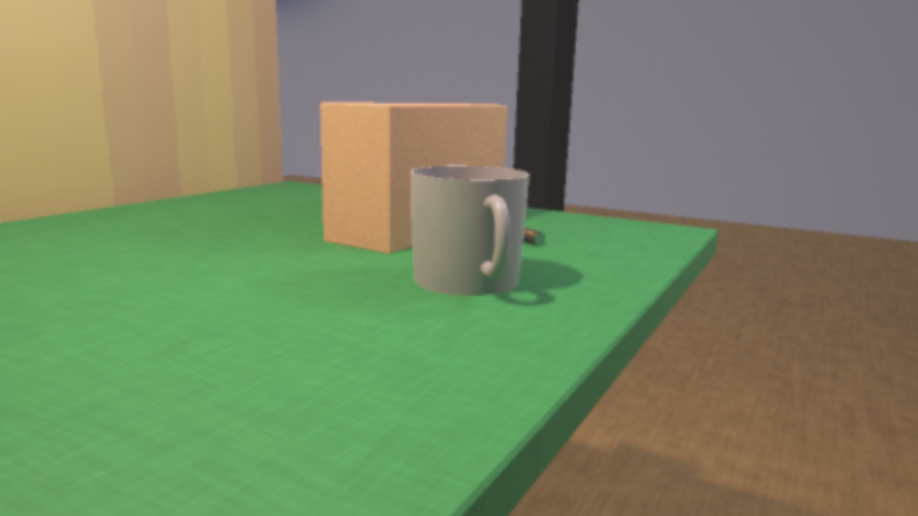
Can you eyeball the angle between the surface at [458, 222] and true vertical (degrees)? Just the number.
2

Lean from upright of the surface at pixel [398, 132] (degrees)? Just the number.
0

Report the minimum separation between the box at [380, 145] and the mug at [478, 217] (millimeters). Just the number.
60

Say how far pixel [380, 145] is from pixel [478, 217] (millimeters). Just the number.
156

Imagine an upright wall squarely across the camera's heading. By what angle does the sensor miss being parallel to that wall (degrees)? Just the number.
14

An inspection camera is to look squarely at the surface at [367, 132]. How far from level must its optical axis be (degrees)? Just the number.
0

